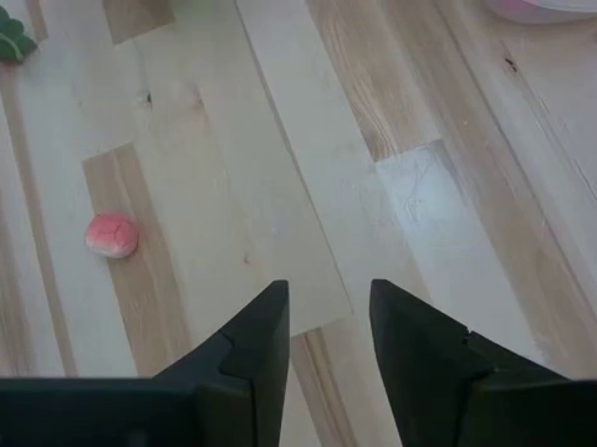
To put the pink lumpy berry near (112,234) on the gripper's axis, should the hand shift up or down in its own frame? Down
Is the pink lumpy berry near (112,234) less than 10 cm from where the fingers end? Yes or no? No
